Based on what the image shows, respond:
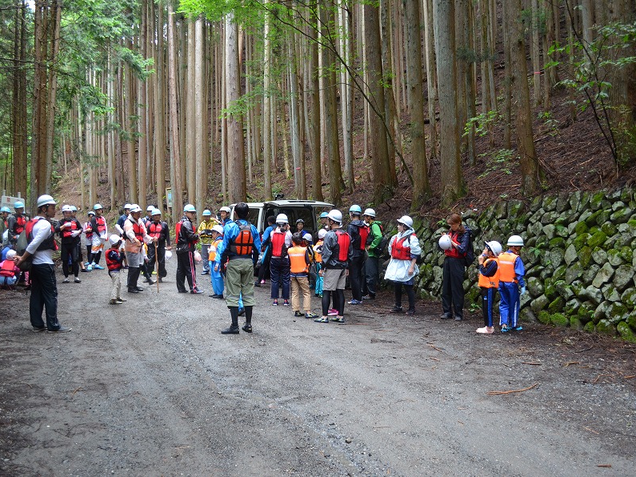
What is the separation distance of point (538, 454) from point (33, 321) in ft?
25.0

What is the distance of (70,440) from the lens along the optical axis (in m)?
4.63

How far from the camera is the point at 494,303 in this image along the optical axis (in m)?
11.2

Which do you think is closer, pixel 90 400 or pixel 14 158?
pixel 90 400

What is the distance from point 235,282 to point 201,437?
13.9 ft

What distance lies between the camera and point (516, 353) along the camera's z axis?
799 cm

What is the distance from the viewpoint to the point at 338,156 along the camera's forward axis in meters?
18.1

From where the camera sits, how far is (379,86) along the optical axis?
16.1 m

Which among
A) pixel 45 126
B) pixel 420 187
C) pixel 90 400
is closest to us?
pixel 90 400

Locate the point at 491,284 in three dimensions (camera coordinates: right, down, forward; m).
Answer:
(2.93, 0.78, 9.34)

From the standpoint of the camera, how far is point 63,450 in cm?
443

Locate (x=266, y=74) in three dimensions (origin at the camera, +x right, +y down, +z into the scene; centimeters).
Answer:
(-221, -697, 2321)

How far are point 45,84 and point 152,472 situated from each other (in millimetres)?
17278

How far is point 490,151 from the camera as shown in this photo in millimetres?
17393

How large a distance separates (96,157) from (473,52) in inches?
1056

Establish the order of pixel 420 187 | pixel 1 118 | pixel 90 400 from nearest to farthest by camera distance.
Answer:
pixel 90 400 < pixel 420 187 < pixel 1 118

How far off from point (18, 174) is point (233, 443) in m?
18.4

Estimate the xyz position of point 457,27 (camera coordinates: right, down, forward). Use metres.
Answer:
(4.76, -7.22, 18.89)

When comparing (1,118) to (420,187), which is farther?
(1,118)

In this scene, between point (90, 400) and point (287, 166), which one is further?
point (287, 166)

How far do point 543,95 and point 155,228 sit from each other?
14726mm

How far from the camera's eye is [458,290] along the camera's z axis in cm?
1063

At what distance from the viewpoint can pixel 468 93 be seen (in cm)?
1779
